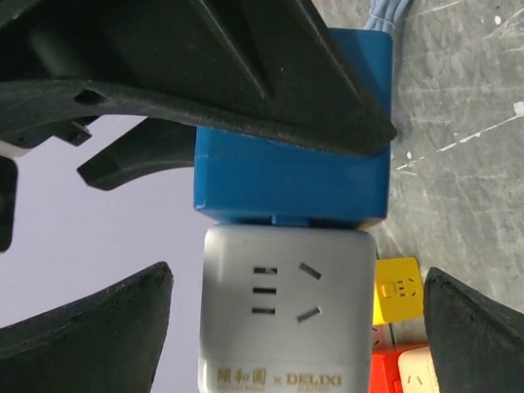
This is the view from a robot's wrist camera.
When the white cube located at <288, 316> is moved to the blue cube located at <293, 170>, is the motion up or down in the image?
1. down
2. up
2. up
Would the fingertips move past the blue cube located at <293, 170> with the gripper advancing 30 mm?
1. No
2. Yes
2. Yes
